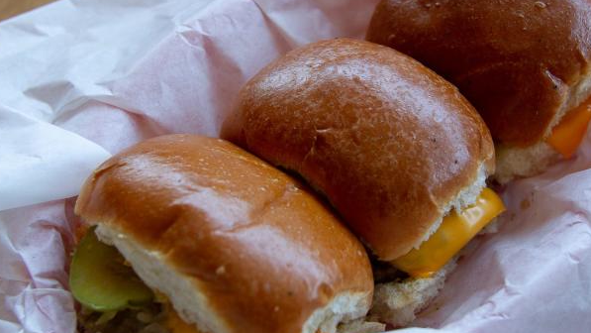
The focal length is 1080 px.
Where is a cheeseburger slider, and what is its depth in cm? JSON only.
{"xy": [210, 260], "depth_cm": 24.4}
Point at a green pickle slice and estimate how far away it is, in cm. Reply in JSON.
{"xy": [104, 277], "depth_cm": 26.3}
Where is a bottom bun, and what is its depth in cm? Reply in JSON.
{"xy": [523, 161], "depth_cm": 31.4}
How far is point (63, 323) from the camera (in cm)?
26.2
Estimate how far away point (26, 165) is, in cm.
27.8
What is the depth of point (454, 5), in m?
0.308
